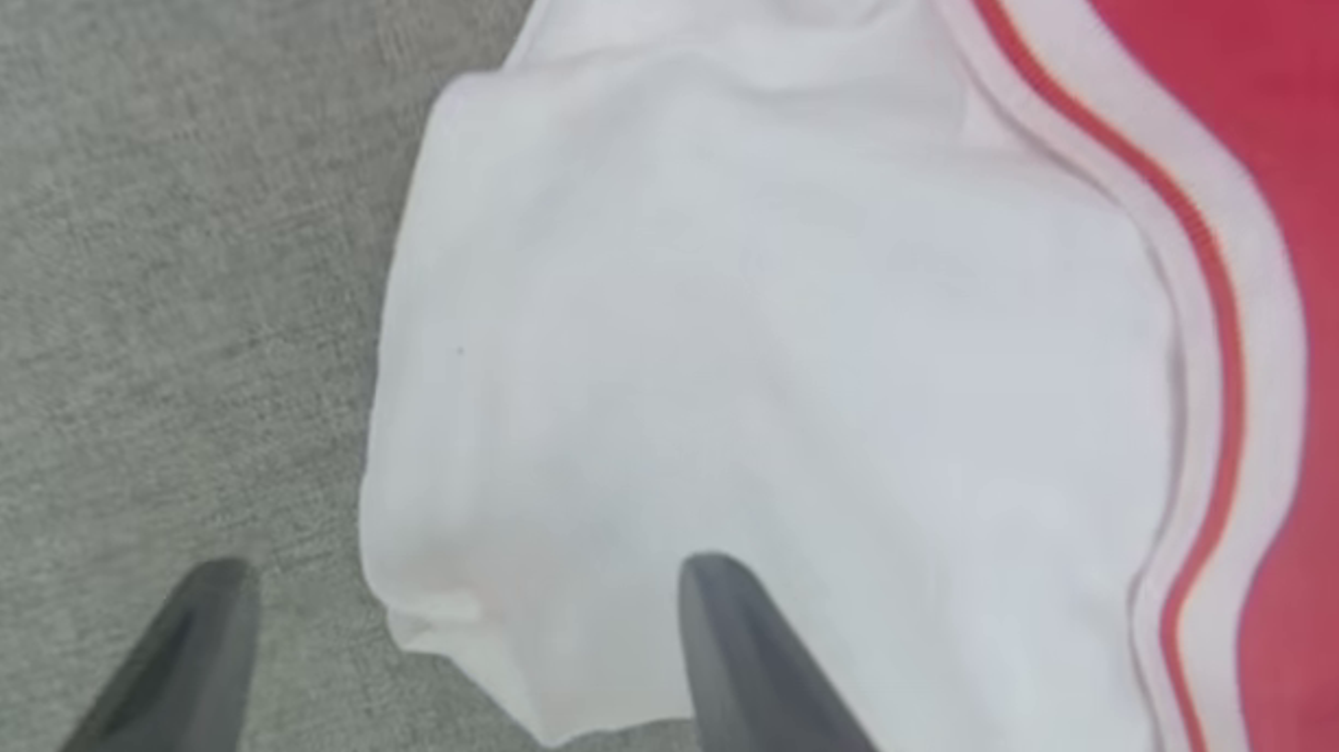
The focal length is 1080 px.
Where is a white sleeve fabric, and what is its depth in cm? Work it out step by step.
Location: (783, 342)
Opposite edges: (400, 230), (1164, 299)
Size in the image = sqrt((1164 - 400)**2 + (299 - 230)**2) = 767 px
True size ~ 10.8 cm
Depth = focal length * true size / size in the image = 1080 * 10.8 / 767 = 15.2 cm
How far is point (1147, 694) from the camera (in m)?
0.162
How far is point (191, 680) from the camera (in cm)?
8.7
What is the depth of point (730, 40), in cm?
14.5
